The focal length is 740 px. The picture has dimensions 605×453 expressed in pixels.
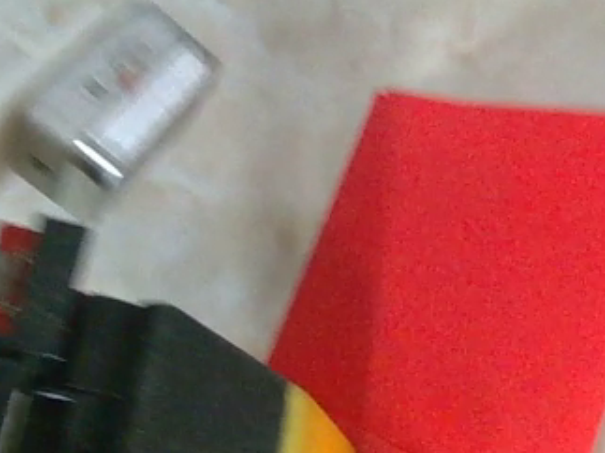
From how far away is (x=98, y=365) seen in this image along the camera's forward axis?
0.500 feet

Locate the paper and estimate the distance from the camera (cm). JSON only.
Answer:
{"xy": [478, 298], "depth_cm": 18.8}

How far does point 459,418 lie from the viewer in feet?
0.59

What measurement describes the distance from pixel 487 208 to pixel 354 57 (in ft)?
0.25

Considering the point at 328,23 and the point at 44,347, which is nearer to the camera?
the point at 44,347

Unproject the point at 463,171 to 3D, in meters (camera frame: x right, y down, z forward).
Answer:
(0.045, -0.016, 0.204)

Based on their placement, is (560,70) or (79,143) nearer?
(79,143)

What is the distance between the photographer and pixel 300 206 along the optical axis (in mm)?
231

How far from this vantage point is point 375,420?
19.2cm

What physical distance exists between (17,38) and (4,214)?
0.09 meters

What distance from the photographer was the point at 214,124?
26.5cm

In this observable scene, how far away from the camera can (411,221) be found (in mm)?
207

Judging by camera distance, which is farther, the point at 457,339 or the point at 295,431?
the point at 457,339

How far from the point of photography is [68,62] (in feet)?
0.54

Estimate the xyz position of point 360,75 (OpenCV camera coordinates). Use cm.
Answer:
(1.9, -4.8, 23.7)

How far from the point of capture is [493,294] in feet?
0.61

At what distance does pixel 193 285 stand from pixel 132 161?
89mm

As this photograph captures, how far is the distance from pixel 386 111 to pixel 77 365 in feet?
0.39
